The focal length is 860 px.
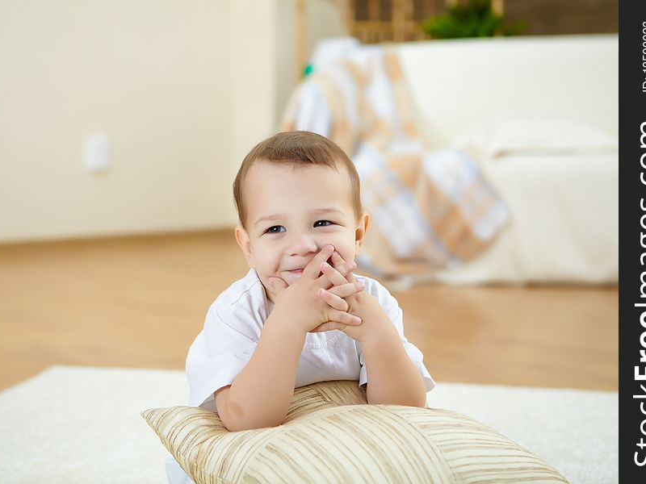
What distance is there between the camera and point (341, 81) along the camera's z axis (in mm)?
3330

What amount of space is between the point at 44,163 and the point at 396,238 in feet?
4.97

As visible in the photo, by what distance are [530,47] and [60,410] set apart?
107 inches

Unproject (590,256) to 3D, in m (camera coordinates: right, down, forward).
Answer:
(0.89, 0.05, 2.85)

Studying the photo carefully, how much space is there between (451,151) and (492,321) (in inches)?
37.8

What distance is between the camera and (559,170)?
113 inches

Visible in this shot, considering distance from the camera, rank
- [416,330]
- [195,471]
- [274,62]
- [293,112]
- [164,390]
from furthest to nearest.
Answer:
[274,62], [293,112], [416,330], [164,390], [195,471]

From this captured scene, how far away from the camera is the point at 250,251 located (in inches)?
35.2

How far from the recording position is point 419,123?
3.49 metres

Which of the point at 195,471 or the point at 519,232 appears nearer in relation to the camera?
the point at 195,471

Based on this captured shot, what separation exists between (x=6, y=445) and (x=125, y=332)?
81cm

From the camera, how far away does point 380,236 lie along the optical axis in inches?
116

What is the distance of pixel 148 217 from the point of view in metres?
3.95

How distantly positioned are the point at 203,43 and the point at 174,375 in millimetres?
2785

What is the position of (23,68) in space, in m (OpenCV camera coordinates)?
(-1.17, -0.68, 3.37)

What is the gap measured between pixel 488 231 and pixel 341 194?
81.5 inches

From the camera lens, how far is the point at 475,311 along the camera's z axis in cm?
235

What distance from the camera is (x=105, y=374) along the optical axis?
5.31ft

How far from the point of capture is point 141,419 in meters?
1.35

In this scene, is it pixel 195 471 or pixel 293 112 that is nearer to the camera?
pixel 195 471

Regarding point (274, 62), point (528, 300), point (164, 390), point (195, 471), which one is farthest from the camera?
point (274, 62)

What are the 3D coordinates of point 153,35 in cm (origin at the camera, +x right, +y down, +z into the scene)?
(-76, -93, 388)

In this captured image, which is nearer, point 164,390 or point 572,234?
point 164,390
